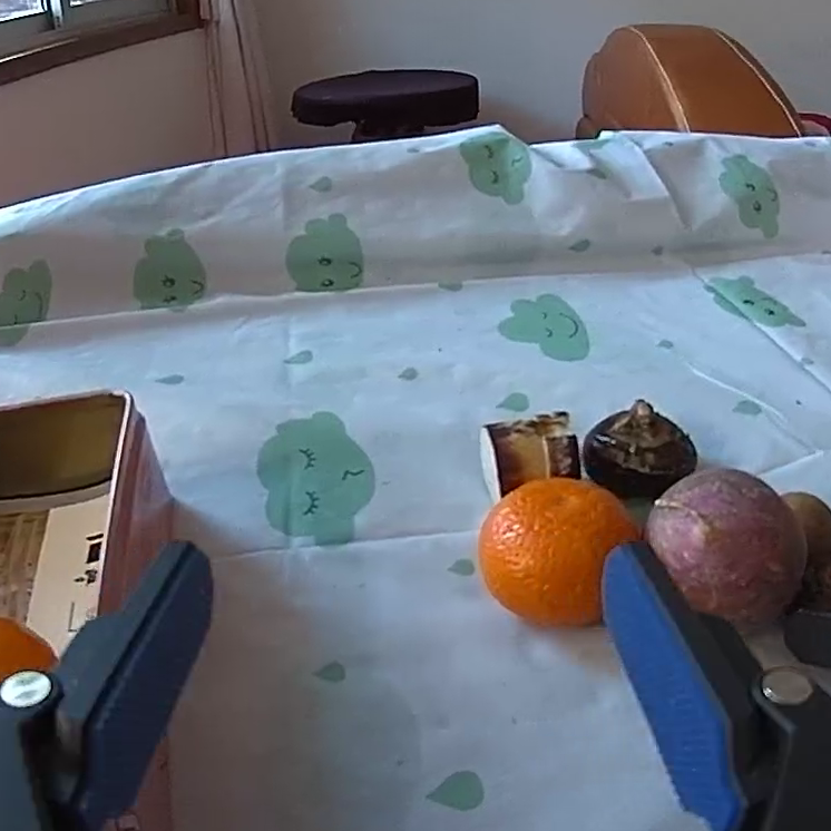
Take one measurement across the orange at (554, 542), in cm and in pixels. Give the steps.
Actual size ≈ 4.2 cm
Edge pixels: (520, 616), (583, 482)
Apparent size = √((583 − 520)² + (616 − 482)²) = 148 px
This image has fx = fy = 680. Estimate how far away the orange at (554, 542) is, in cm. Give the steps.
Depth = focal length × actual size / apparent size = 680 × 4.2 / 148 = 19.3 cm
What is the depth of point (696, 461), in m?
0.241
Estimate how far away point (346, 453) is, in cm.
25.8
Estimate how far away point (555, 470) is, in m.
0.214
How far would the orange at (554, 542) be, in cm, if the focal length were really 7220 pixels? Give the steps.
Depth = focal length × actual size / apparent size = 7220 × 4.2 / 148 = 204.9 cm
